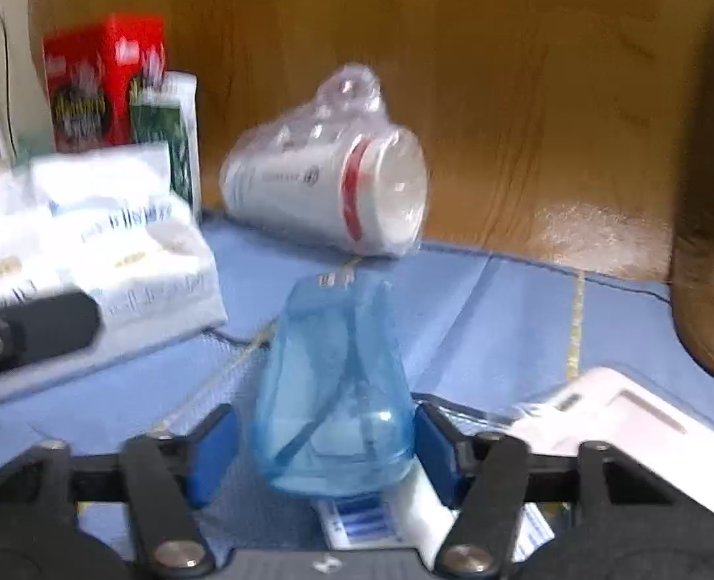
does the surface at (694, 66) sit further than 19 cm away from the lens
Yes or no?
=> yes
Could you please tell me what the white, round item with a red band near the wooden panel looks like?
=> It looks like a white cup, or a stack of cups, wrapped in clear plastic.
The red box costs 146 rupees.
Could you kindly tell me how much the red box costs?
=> The red box costs 146 rupees.
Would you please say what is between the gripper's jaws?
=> A translucent blue plastic object is between the gripper's jaws.
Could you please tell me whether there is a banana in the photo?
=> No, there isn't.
